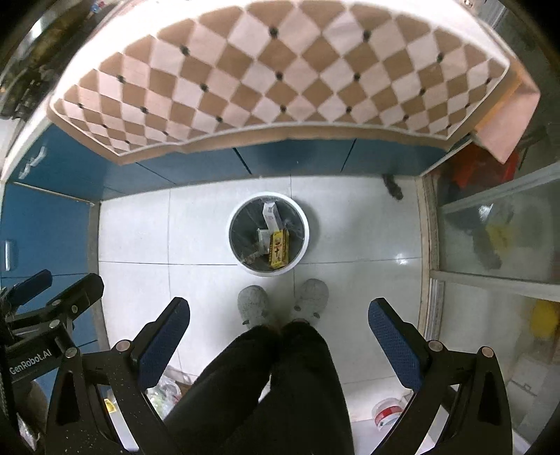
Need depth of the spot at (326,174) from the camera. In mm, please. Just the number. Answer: 863
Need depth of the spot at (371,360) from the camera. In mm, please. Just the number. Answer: 830
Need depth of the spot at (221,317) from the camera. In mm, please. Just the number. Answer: 905
